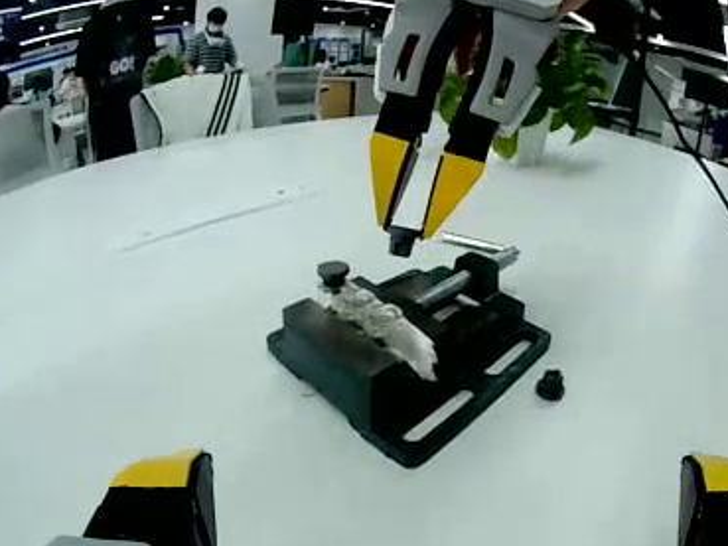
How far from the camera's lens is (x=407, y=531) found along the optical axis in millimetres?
160

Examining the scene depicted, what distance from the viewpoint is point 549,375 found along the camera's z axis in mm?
228

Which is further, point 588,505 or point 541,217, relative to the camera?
point 541,217

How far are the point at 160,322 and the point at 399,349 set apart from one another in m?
0.203

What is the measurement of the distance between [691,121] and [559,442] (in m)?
5.505

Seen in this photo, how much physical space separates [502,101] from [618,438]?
0.652 ft

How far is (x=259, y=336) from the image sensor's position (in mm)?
293

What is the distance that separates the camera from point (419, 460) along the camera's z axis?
192 mm

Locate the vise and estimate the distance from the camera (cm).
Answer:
[407,347], 21.6 cm

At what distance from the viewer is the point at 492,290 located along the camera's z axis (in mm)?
294

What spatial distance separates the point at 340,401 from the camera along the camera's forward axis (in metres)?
0.218

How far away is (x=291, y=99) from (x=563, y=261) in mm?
3384

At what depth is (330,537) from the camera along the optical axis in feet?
0.518

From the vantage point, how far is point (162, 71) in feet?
9.245

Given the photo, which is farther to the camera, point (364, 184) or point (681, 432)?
point (364, 184)

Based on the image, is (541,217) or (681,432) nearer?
(681,432)

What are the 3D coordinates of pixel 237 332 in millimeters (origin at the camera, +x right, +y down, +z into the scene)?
(-94, 42, 295)

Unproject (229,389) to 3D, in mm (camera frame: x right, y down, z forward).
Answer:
(-85, 70, 243)
